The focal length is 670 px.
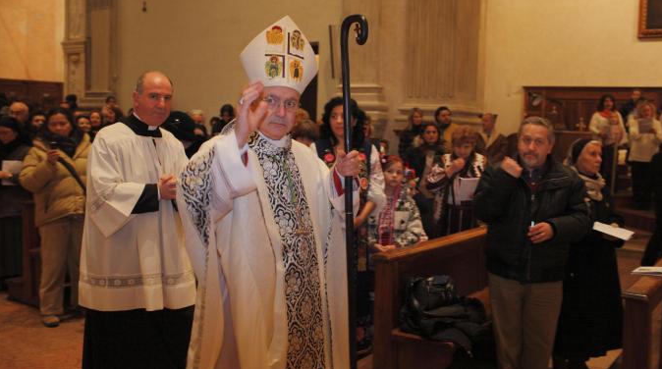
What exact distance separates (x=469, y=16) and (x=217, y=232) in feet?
28.7

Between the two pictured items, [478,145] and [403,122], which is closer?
[478,145]

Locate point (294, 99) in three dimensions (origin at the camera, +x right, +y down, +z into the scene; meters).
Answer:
(-0.15, -0.34, 2.72)

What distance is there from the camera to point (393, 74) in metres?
10.1

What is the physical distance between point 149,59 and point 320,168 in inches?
441

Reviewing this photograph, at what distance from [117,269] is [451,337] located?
185 centimetres

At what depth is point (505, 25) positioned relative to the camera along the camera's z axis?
1228 cm

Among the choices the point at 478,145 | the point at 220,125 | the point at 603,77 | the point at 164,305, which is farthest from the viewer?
the point at 603,77

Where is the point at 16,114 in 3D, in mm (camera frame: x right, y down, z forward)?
(-3750, -836, 7992)

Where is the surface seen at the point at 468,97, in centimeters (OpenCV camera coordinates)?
(216, -136, 1049)

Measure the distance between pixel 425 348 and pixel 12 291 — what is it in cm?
424

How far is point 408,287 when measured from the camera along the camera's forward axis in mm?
3934

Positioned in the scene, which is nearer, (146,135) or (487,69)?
(146,135)

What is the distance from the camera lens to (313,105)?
10977 mm

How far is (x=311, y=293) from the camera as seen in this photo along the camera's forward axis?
9.13 feet

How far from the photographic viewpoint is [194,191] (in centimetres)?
257

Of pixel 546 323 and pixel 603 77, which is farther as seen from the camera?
pixel 603 77

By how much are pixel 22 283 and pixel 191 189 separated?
168 inches

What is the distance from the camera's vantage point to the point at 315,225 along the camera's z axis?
111 inches

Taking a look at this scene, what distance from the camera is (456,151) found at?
564 centimetres

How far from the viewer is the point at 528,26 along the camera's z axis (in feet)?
39.8

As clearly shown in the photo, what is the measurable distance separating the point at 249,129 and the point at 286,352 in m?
0.89

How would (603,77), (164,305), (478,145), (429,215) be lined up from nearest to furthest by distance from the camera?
(164,305) → (429,215) → (478,145) → (603,77)
